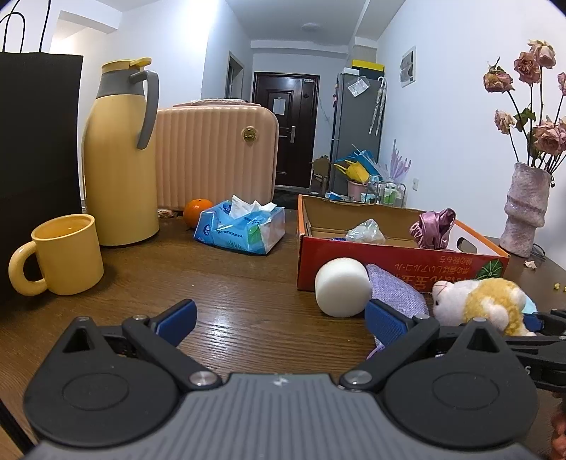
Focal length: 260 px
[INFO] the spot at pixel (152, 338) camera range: 3.0 inches
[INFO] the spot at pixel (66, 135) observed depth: 11.1 inches
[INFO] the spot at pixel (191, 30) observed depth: 82.3 inches
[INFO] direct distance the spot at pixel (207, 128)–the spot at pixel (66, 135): 10.8 inches
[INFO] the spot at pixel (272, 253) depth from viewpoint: 16.3 inches
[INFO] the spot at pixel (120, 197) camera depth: 14.0 inches
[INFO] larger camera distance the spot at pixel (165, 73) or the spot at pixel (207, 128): the spot at pixel (165, 73)
